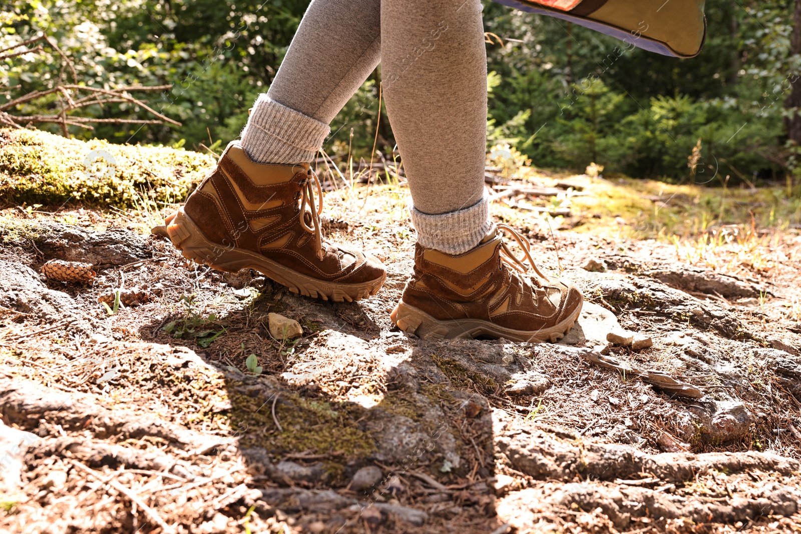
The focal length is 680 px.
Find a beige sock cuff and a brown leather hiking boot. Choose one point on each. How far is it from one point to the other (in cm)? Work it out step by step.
Beige sock cuff: at (281, 133), depth ≈ 89.5 cm
Brown leather hiking boot: at (269, 229), depth ≈ 96.1 cm
Offset in the image plane ≈ 12.6 cm
Depth offset = 96.1 − 89.5 = 6.6 cm
Straight-line distance = √(offset in the image plane² + depth offset²) = √(12.6² + 6.6²) = 14.2 cm
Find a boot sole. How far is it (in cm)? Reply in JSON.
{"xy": [259, 263], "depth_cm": 97.3}
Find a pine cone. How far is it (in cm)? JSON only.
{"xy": [68, 271], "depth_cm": 95.8}
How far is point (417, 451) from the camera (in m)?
0.704
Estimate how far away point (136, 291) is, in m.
0.961
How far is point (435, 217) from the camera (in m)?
0.874
